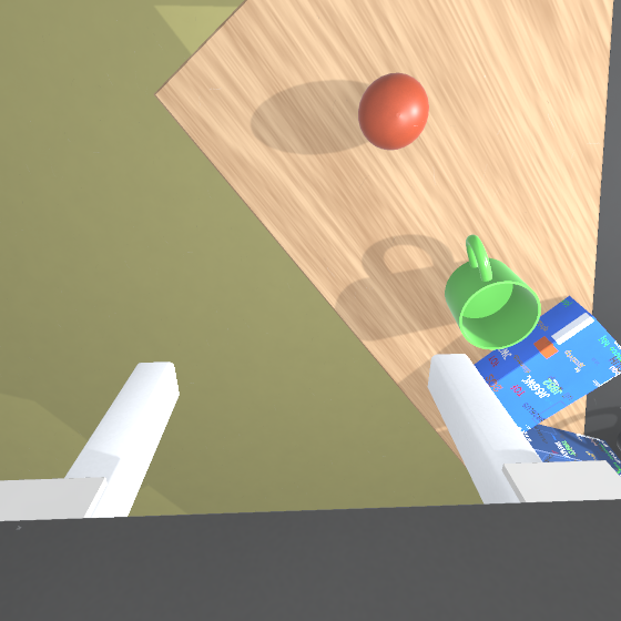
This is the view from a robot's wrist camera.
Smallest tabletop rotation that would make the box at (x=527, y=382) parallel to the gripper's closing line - 47 deg
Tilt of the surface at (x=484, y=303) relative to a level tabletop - 0 deg
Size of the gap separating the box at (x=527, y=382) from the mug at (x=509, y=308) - 4cm
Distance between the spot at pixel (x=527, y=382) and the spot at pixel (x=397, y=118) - 30cm
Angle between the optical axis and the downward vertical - 29 deg
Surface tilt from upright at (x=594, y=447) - 0 deg
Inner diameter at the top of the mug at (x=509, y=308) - 7cm
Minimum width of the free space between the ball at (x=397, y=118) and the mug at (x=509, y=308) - 10cm
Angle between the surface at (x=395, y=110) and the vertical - 82 deg
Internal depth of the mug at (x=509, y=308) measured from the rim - 6cm
